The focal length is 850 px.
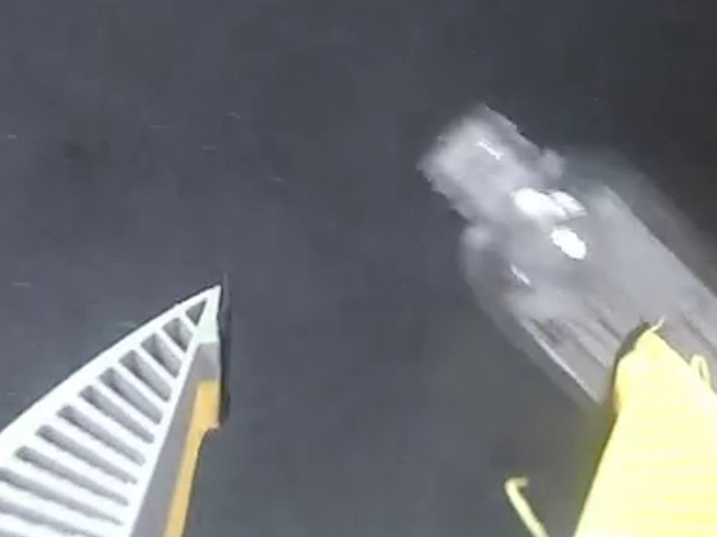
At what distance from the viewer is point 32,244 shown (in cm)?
19.7

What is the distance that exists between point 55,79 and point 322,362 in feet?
0.294

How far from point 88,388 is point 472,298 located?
107mm

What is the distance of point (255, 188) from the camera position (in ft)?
0.628

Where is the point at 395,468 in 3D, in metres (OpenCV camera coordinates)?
(0.009, 0.047, 0.207)

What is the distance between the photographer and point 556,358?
0.198 m

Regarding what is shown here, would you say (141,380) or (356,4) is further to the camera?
(356,4)

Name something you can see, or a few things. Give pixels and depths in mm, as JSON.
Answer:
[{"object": "uncapped bottle", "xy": [581, 257], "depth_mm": 191}]

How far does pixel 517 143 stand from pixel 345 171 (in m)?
0.038

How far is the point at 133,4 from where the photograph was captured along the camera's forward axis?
182mm

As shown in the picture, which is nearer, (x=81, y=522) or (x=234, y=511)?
(x=81, y=522)

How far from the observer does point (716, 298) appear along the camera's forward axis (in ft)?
0.633

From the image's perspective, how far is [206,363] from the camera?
120 millimetres

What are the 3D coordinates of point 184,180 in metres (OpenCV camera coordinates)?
(-0.040, -0.020, 0.192)

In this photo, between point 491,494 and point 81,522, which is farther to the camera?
point 491,494

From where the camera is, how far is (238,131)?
0.188 m

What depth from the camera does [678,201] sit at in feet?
0.616

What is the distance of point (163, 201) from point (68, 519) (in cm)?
11.3
